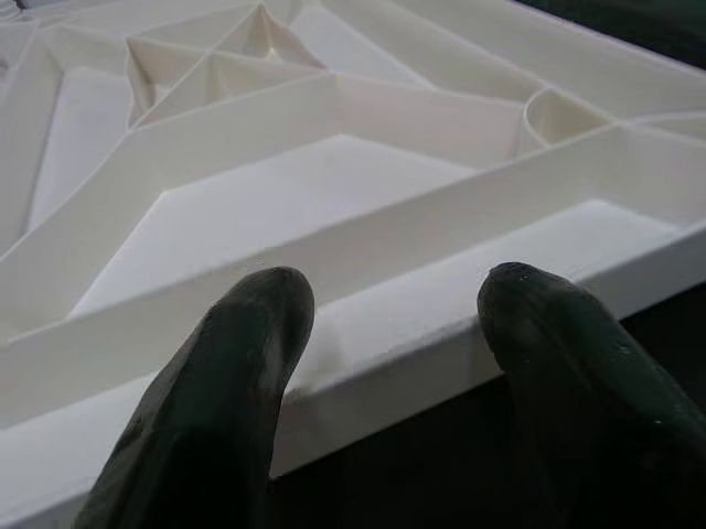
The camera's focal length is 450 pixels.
[request] Tell me the distance from the viewpoint to the point at x=273, y=273. (in inches)
[reply] 3.6 inches
[request] is the point at x=145, y=177 closer than 4.9 inches to the camera
[reply] nope
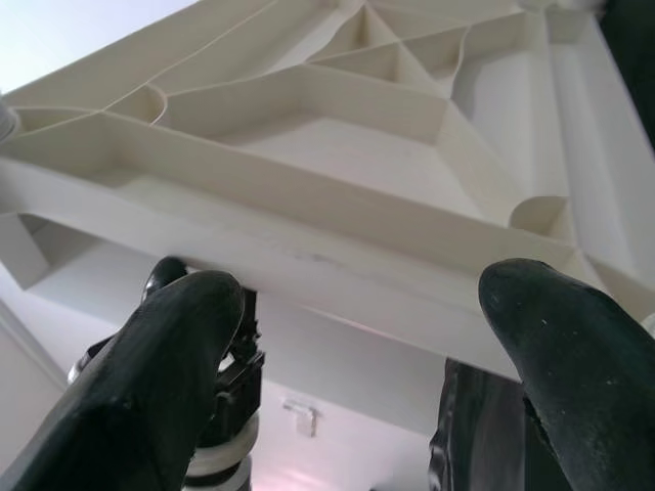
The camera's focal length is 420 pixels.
[request] Tell me the distance from the viewpoint to the point at x=134, y=320. (in inches)
[reply] 2.9 inches
[request] is the point at x=550, y=300 closer than 2 inches to the camera
[reply] nope
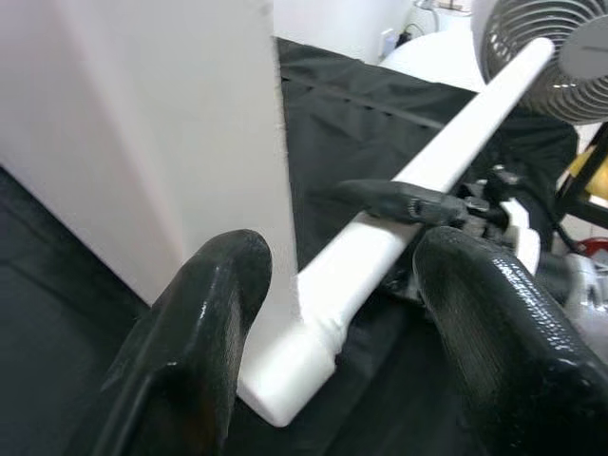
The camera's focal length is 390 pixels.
[request] Tell me the distance from the viewpoint to the point at x=496, y=220. (in inches)
[reply] 9.8 inches
[request] is the point at x=543, y=35 closer than 30 inches to the camera
[reply] yep
